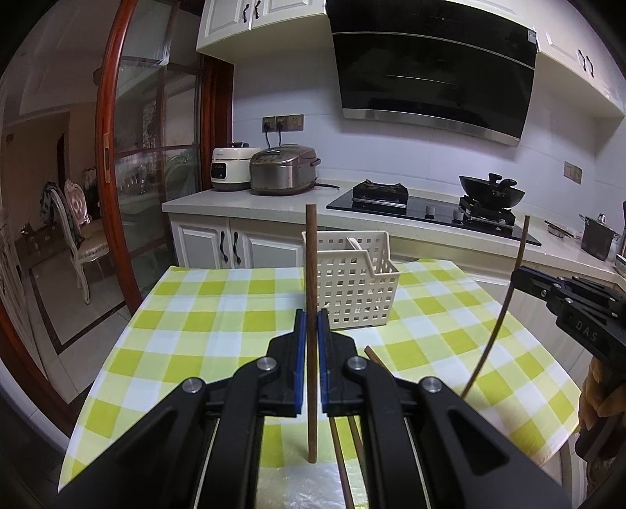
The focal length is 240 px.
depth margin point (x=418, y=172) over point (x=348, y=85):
21.1 centimeters.
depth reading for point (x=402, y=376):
29.9 centimeters.
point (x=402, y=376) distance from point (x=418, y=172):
107.7 centimeters.
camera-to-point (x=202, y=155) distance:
129.4 centimeters.
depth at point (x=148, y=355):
30.1 centimeters.
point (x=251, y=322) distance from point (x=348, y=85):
104.1 centimeters.
